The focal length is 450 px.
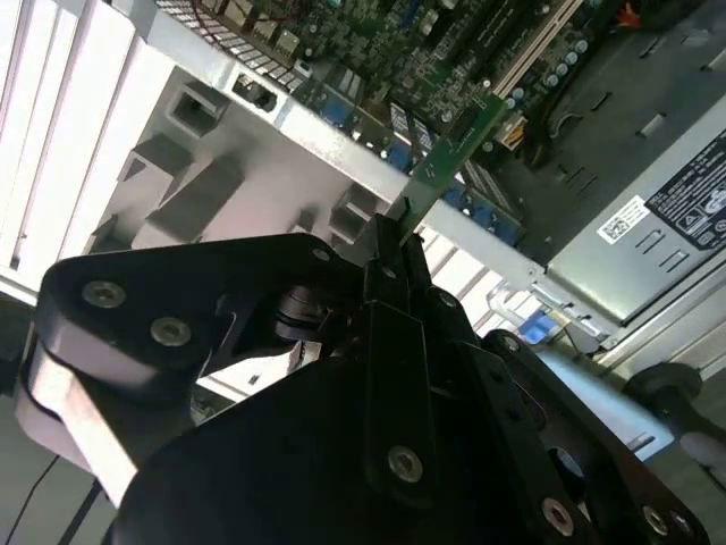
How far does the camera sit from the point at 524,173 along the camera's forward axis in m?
0.321

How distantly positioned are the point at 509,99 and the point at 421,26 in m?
0.083

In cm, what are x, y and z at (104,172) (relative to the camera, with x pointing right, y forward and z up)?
(-23.3, 40.5, 8.8)

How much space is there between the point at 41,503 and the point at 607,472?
2009 millimetres

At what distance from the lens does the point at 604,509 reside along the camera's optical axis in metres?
0.089

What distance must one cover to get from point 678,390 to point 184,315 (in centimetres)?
57.6

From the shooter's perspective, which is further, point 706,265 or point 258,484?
point 706,265

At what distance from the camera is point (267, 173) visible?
1.287 ft

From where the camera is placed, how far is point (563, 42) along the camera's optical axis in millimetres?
316

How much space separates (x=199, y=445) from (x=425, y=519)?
0.114 ft

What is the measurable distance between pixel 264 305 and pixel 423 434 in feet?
0.163

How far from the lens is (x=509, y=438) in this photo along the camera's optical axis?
3.09 inches

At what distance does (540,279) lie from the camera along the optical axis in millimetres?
245

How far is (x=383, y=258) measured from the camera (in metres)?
0.139

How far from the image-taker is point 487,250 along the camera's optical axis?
23.6 cm

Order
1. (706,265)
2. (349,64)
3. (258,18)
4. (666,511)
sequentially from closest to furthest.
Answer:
(666,511) < (706,265) < (258,18) < (349,64)

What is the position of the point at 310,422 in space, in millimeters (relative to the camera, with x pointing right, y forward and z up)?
(-8, 74, -25)

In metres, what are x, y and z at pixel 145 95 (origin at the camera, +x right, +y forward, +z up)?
(-0.178, 0.368, 0.143)

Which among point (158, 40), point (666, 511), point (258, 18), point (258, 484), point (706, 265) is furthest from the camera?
point (258, 18)

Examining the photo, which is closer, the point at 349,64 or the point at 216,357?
the point at 216,357

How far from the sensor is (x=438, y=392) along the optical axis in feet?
0.320

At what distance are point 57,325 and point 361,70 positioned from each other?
31.2cm

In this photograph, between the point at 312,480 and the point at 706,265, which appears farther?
the point at 706,265
